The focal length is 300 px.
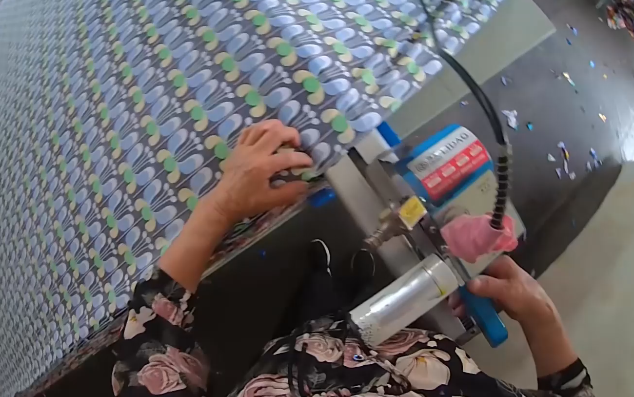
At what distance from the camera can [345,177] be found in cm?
38.3

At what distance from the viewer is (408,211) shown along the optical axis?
0.26 m

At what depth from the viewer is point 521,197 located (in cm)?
113.4

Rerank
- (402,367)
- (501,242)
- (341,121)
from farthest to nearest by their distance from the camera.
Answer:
(341,121) > (402,367) > (501,242)

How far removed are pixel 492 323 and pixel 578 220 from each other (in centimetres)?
129.8

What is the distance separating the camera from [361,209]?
15.16 inches

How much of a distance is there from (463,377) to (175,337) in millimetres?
312

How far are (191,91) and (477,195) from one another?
0.41 m

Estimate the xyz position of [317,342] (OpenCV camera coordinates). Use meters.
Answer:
(0.000, 0.141, 0.270)

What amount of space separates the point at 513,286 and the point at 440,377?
13.5 centimetres

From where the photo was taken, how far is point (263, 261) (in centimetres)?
129.7

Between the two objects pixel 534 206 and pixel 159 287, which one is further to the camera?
pixel 534 206

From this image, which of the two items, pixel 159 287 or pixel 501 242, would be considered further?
pixel 159 287

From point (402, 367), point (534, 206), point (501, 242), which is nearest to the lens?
point (501, 242)

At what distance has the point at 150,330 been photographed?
0.916ft

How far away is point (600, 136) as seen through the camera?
1.08 metres

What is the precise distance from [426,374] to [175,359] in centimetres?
25.0

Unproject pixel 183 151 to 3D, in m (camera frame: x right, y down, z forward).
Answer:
(-0.195, -0.067, 0.403)

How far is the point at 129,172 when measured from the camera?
1.349 feet

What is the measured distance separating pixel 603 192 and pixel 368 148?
156.2cm

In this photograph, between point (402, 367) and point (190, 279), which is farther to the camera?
point (190, 279)

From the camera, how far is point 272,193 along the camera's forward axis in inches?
14.06

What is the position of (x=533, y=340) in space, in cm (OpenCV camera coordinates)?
(26.9, 18.1, 27.2)
